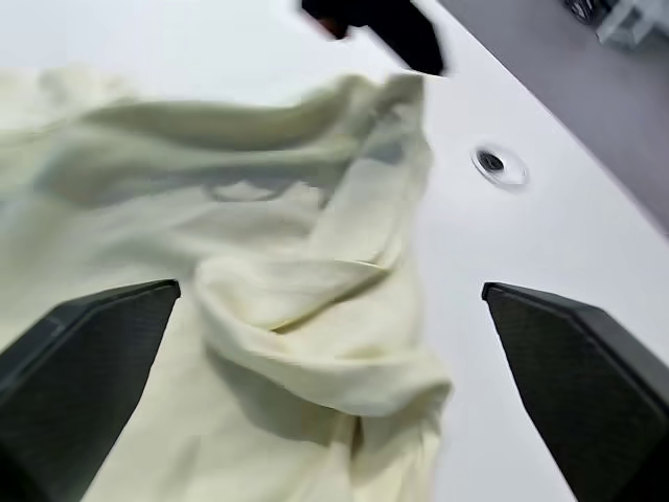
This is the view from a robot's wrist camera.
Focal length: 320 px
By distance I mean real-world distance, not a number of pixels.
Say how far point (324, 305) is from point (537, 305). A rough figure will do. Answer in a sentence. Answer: They're about 114 mm apart.
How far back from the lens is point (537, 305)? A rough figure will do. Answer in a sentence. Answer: That's 75 mm.
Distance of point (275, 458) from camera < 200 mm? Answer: yes
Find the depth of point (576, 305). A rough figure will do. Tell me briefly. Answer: 67 mm.
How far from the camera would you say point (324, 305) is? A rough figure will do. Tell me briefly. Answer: Looks like 175 mm.
